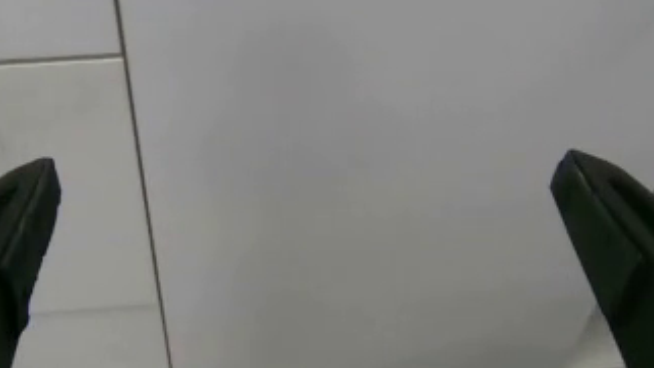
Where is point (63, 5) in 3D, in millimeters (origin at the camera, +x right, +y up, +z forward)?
(-147, 100, 361)

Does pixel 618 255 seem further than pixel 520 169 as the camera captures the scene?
No

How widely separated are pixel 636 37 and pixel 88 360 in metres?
0.480

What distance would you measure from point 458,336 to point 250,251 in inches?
9.18

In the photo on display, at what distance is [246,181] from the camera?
18.15 inches

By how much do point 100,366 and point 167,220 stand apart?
175 mm

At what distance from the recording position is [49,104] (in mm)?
395

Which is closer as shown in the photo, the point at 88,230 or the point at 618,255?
the point at 618,255

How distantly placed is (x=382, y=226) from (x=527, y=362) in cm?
26.9

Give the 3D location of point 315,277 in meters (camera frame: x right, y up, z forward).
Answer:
(-0.011, -0.075, 0.535)

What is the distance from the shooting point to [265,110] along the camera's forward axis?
429 millimetres

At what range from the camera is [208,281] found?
1.687 feet

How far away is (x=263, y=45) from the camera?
0.402 metres

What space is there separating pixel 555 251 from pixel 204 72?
337 millimetres

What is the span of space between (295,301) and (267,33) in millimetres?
240

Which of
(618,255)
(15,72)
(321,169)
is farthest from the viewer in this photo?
(321,169)

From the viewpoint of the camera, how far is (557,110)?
47.9 centimetres

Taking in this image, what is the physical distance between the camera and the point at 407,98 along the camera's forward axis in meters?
0.447

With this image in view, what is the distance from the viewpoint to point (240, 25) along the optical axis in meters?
0.391

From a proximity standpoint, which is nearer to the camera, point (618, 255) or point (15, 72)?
point (618, 255)

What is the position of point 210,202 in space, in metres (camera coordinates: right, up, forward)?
(-0.085, -0.013, 0.466)

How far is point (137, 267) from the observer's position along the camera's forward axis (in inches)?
19.29

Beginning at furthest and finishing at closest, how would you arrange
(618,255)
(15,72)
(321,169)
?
(321,169) > (15,72) > (618,255)
